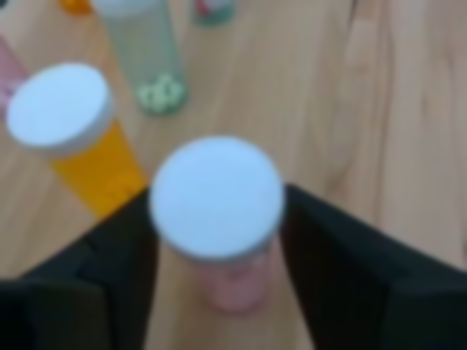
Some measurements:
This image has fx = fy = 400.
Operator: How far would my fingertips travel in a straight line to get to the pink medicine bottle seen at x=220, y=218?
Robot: about 28mm
